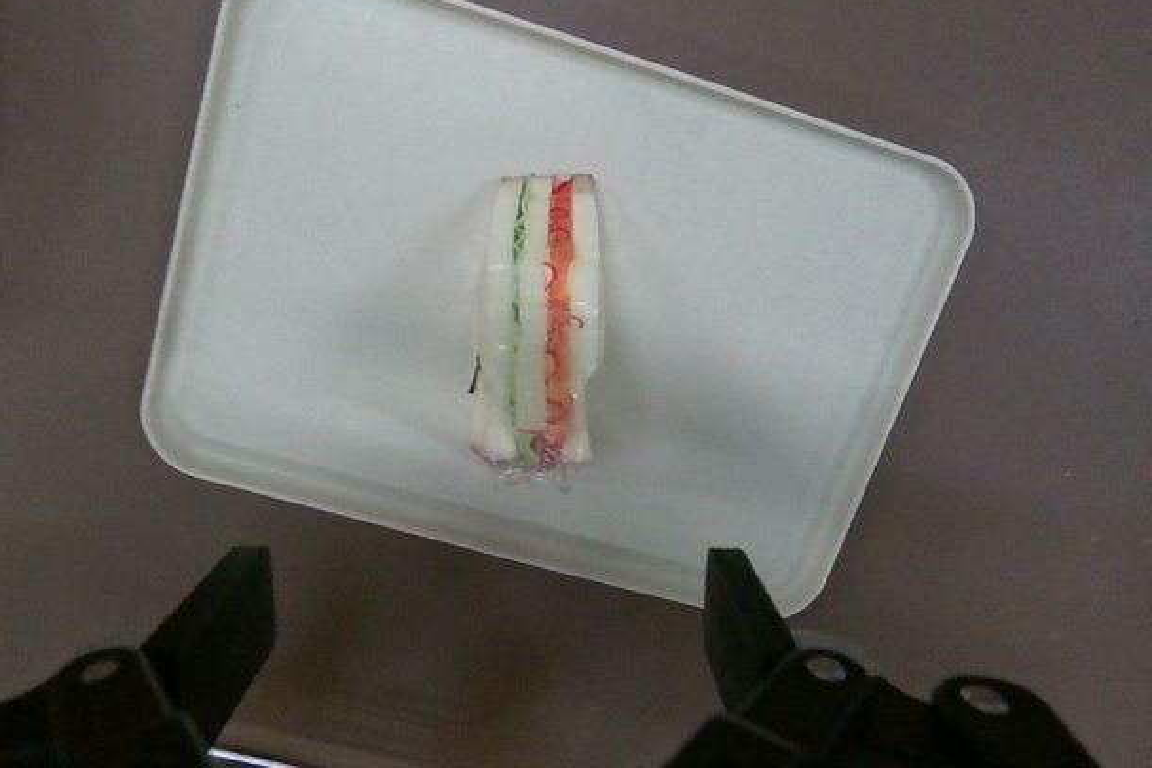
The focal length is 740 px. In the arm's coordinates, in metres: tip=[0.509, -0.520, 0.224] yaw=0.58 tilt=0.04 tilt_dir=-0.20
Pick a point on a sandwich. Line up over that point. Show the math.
Sandwich: pixel (539, 323)
Spot straight below the gripper: (507, 390)
Error right in the picture ≈ 0.013 m
Error up in the picture ≈ 0.022 m
Picture right, in the arm's axes = (cos(yaw), sin(yaw)) = (cos(0.58), sin(0.58)) = (0.836, 0.548)
Picture up, in the arm's axes = (-sin(yaw), cos(yaw)) = (-0.548, 0.836)
Move = error right × picture right + error up × picture up = 0.013 × (0.836, 0.548) + 0.022 × (-0.548, 0.836) = (-0.001, 0.026) m
Goal = tip + move = (0.509, -0.520) + (-0.001, 0.026) = (0.508, -0.494) m
Distance to move = √((-0.001)² + 0.026²) = 0.026 m
Lined up before the move (within 0.02 m)? 0.026 ≥ 0.02, so no
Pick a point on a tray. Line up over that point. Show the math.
Tray: pixel (317, 236)
Spot straight below the gripper: (507, 390)
Error right in the picture ≈ -0.095 m
Error up in the picture ≈ 0.055 m
Picture right, in the arm's axes = (cos(yaw), sin(yaw)) = (cos(0.58), sin(0.58)) = (0.836, 0.548)
Picture up, in the arm's axes = (-sin(yaw), cos(yaw)) = (-0.548, 0.836)
Move = error right × picture right + error up × picture up = -0.095 × (0.836, 0.548) + 0.055 × (-0.548, 0.836) = (-0.110, -0.006) m
Goal = tip + move = (0.509, -0.520) + (-0.110, -0.006) = (0.399, -0.526) m
Distance to move = √((-0.110)² + (-0.006)²) = 0.110 m
Lined up before the move (within 0.02 m)? 0.110 ≥ 0.02, so no
